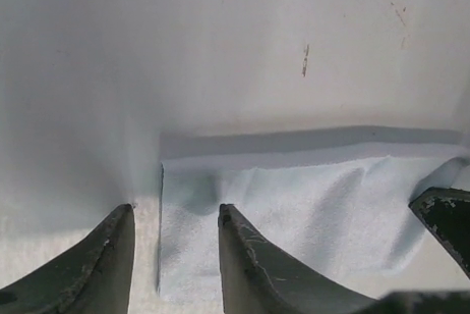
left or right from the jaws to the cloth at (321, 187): right
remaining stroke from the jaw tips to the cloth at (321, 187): 0.021m
